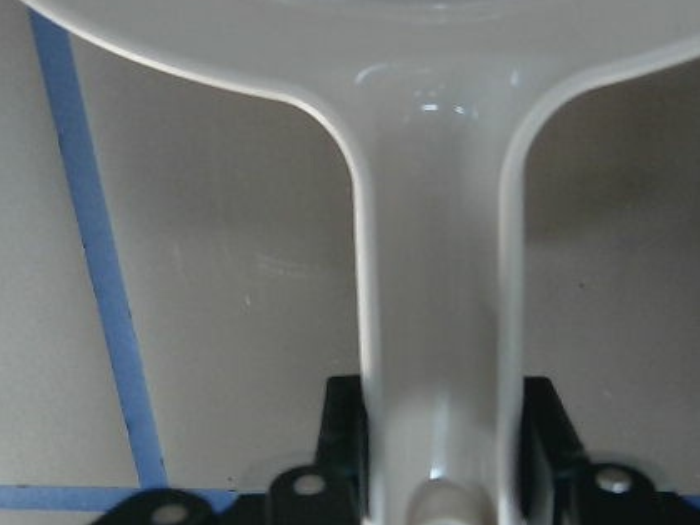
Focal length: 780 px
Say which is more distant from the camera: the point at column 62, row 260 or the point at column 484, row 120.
the point at column 62, row 260
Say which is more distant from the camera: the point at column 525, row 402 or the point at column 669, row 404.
the point at column 669, row 404
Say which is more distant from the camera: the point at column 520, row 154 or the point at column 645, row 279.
the point at column 645, row 279
